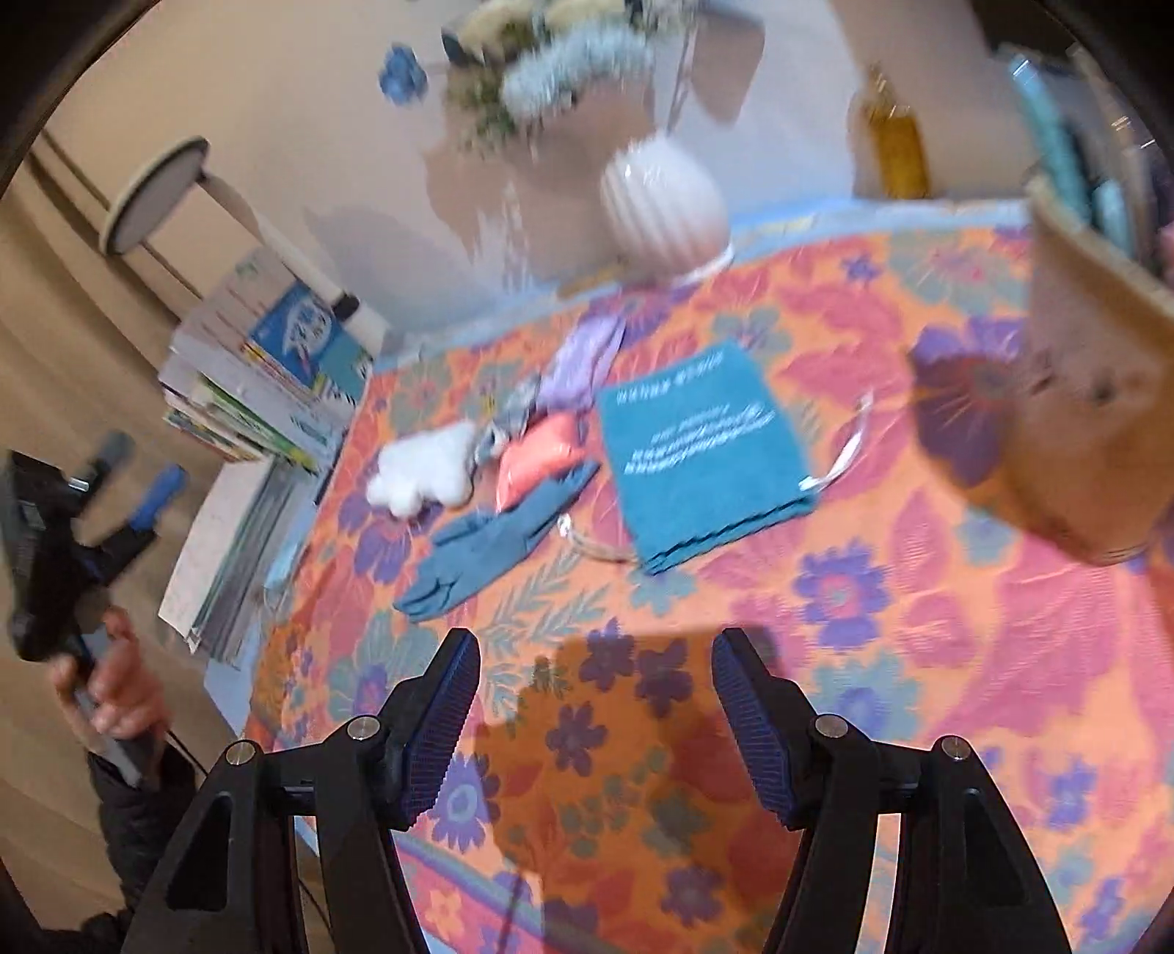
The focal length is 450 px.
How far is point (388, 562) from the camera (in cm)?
32.5
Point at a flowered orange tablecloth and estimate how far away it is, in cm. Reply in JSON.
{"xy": [843, 587], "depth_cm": 15.6}
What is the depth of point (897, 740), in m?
0.117
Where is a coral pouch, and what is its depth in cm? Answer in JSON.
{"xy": [531, 458], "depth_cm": 25.6}
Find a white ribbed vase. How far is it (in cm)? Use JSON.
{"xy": [664, 209], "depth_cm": 25.7}
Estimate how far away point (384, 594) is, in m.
0.308
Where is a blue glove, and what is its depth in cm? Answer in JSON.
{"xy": [491, 547], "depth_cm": 25.9}
